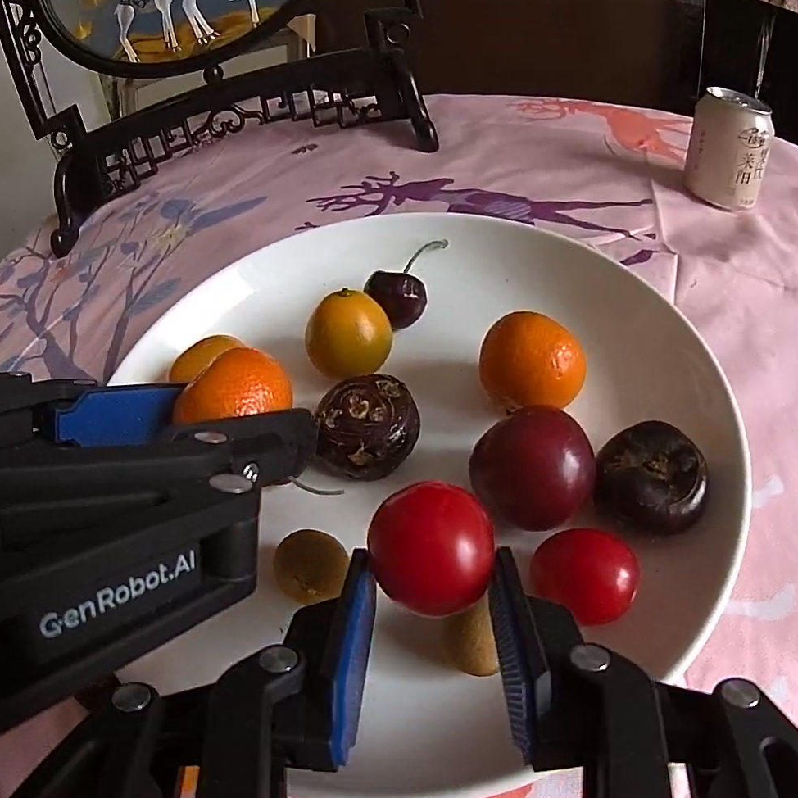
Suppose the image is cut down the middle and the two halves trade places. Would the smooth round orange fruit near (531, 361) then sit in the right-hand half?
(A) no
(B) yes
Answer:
A
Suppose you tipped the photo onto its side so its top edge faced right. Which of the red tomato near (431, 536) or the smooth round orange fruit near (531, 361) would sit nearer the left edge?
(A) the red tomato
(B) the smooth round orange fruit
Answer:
A
